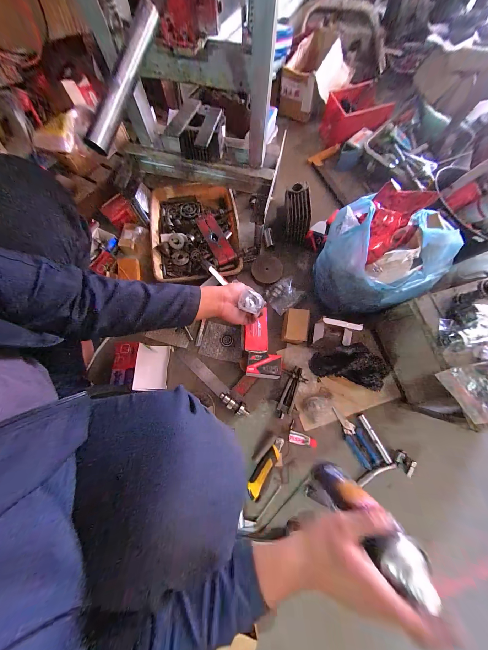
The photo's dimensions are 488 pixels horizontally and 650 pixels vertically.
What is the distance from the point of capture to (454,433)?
23.81 inches

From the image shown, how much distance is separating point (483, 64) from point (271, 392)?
1.327 m

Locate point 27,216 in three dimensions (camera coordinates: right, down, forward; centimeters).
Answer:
(-59.3, -29.6, 56.5)

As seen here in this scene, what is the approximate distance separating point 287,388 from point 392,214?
445 mm

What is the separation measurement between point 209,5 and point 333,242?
0.423m

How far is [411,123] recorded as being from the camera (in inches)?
33.42

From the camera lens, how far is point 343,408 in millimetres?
579

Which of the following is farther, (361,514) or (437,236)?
(437,236)

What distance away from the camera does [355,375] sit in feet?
1.665

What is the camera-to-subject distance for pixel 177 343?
62.1 cm

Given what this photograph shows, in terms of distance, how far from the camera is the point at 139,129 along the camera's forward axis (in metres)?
0.551

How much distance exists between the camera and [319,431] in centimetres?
57.4

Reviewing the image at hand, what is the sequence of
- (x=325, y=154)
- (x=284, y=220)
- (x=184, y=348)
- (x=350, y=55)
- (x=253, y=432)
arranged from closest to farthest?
(x=253, y=432) → (x=184, y=348) → (x=284, y=220) → (x=325, y=154) → (x=350, y=55)

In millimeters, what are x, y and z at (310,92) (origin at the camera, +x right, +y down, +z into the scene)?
(252, -886, 785)

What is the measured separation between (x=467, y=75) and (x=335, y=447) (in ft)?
4.384

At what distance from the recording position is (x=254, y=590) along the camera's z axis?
0.261 m

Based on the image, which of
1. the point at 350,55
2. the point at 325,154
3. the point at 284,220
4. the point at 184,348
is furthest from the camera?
the point at 350,55

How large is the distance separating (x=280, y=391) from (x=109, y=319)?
44.7 centimetres

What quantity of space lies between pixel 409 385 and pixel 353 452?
0.232m

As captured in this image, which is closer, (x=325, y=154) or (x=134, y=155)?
(x=134, y=155)

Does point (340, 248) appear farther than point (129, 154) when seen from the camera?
No

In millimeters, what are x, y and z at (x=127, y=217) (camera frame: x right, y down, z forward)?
(-393, -363, 695)

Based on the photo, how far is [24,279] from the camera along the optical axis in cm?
27.2
